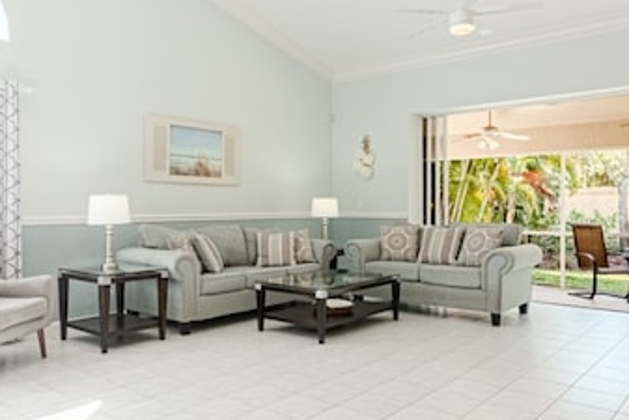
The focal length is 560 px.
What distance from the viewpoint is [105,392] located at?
3396 mm

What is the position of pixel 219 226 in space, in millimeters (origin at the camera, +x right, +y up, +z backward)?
(-1045, -186, -6105)

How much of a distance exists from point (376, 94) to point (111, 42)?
11.7 feet

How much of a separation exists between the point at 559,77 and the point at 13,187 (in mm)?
5486

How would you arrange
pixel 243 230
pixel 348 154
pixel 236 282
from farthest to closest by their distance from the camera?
pixel 348 154
pixel 243 230
pixel 236 282

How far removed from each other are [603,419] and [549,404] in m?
0.30

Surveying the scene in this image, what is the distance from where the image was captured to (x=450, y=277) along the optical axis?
18.5ft

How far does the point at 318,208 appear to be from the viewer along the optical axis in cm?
698

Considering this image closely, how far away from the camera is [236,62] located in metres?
6.65

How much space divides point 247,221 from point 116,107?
2.10 metres

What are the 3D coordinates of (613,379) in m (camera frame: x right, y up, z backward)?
(1.99, -1.14, -3.77)

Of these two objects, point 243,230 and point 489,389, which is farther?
point 243,230

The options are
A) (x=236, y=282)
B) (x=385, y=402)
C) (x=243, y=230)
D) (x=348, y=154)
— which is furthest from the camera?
(x=348, y=154)

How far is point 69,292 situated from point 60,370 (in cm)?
134

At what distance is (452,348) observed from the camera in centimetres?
452

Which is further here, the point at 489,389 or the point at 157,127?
the point at 157,127

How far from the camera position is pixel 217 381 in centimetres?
361

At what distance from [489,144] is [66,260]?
19.9ft

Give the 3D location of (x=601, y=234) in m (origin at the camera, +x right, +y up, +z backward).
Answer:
(3.57, -0.30, -7.03)

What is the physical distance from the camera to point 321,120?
7872 mm

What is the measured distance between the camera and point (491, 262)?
539 centimetres

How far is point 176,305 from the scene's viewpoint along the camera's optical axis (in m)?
4.88

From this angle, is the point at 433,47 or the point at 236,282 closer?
the point at 236,282
